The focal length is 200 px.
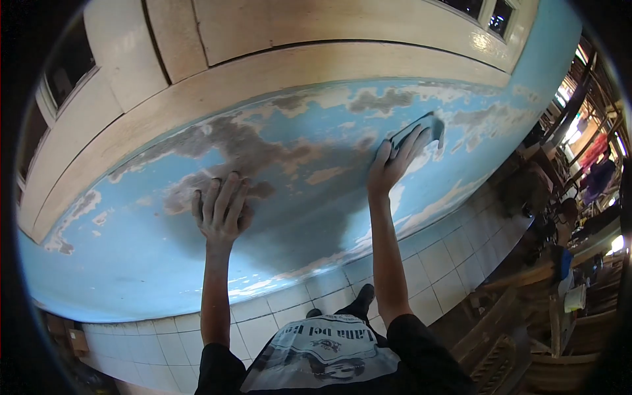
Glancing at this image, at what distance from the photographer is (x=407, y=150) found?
32.8cm

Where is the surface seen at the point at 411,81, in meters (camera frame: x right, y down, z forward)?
(0.111, -0.157, 0.213)

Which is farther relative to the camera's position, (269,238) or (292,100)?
(269,238)

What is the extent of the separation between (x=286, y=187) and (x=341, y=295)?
1.276 metres

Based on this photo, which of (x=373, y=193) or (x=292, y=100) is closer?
(x=292, y=100)

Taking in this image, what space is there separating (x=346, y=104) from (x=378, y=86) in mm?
46

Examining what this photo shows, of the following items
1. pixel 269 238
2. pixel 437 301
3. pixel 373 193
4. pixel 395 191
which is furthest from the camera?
pixel 437 301

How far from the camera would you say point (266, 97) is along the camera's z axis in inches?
6.80

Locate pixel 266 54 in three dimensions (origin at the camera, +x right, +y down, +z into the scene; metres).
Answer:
(-0.051, -0.124, 0.132)

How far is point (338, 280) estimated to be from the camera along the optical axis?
1422 mm

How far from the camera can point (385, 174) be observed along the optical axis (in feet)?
1.153

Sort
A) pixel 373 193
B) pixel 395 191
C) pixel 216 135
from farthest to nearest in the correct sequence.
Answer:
1. pixel 395 191
2. pixel 373 193
3. pixel 216 135

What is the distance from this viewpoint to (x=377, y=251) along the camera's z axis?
0.387 m

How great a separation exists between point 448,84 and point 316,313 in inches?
57.39

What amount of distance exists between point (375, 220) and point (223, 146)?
0.995ft

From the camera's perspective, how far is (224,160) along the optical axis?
0.708 ft

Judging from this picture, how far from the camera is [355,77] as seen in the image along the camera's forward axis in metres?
0.187

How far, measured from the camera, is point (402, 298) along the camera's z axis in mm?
349

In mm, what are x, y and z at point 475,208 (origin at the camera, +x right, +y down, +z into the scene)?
(1611, 67, 1772)

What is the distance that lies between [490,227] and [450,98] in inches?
81.95

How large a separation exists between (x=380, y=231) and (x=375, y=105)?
236mm

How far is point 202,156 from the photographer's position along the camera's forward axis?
0.194 metres
